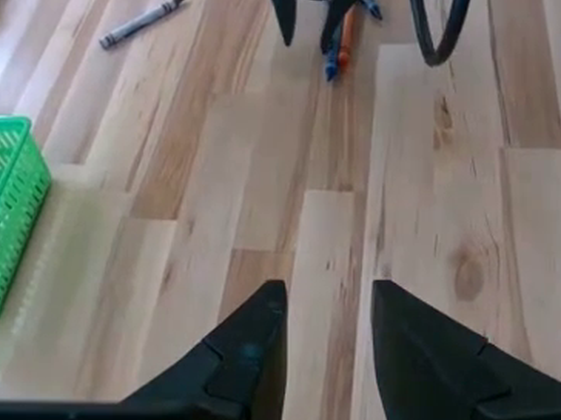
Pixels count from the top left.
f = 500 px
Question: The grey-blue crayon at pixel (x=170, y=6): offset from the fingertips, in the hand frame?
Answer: Left: 12.2 centimeters, up: 8.4 centimeters, forward: 40.7 centimeters

